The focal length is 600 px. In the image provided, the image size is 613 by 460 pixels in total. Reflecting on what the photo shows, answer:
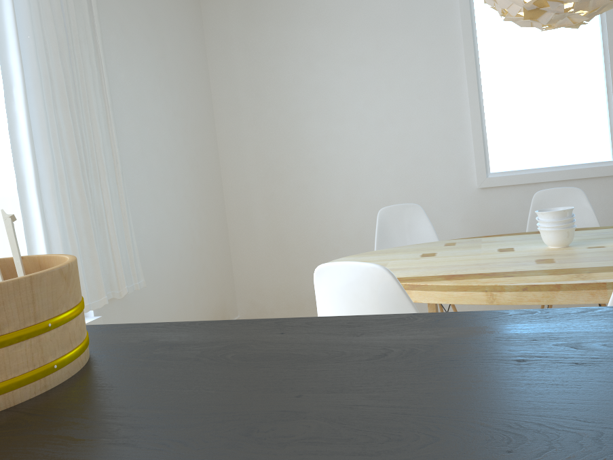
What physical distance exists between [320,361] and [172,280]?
3239 millimetres

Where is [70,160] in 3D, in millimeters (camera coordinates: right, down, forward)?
(-1110, -327, 2816)

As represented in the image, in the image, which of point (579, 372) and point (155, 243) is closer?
point (579, 372)

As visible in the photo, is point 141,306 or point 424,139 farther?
point 424,139

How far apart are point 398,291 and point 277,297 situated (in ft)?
10.0

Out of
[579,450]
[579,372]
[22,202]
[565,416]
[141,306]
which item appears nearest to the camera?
[579,450]

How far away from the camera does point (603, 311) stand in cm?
77

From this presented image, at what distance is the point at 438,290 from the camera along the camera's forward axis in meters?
2.06

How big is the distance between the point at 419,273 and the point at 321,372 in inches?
65.5

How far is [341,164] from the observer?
4.33 metres

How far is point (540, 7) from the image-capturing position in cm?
214

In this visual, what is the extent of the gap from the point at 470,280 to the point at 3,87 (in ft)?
6.81

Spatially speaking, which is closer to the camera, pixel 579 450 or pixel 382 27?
pixel 579 450

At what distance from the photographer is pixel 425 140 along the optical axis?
13.6 feet

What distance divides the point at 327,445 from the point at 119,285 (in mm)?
2789

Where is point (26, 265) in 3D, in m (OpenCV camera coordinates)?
(-0.44, 0.05, 0.94)

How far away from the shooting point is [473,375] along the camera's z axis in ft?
2.00

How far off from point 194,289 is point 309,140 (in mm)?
1340

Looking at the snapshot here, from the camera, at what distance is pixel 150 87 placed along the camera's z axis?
3.72m

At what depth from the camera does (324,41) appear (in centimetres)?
424

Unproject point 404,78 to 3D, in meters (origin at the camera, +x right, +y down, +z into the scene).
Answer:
(0.68, -1.05, 4.12)

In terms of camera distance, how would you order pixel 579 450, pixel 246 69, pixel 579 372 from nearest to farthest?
pixel 579 450 → pixel 579 372 → pixel 246 69

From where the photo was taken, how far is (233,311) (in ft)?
15.2
